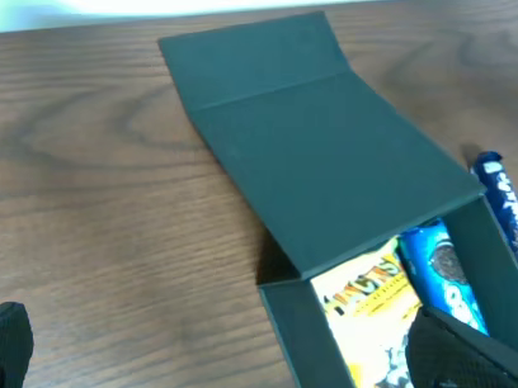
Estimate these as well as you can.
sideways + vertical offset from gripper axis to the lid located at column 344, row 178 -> right 4.2 inches, down 3.0 inches
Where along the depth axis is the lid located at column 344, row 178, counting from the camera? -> 13.4 inches
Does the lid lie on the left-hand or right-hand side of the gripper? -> right
